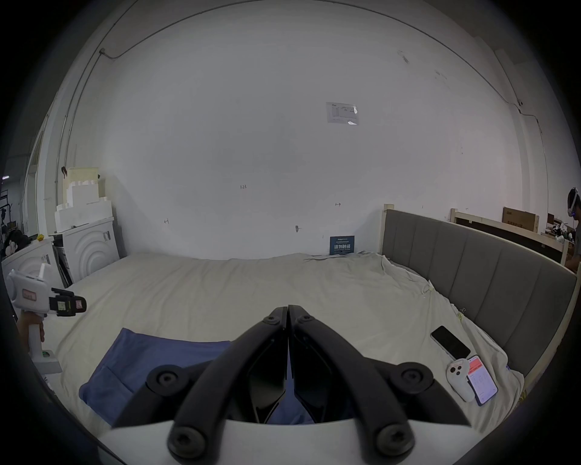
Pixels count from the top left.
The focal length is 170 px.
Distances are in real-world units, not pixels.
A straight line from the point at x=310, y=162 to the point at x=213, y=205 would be seventy centimetres long.
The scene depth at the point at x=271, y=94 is ninety-one centimetres.
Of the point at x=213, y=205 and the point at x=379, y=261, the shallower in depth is the point at x=379, y=261.
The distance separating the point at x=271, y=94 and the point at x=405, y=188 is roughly one hundred seventeen centimetres.
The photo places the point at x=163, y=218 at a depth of one hundred eight centimetres.
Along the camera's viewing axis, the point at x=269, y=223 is one hundred eleven centimetres out.
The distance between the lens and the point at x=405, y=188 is one hundred eight centimetres.
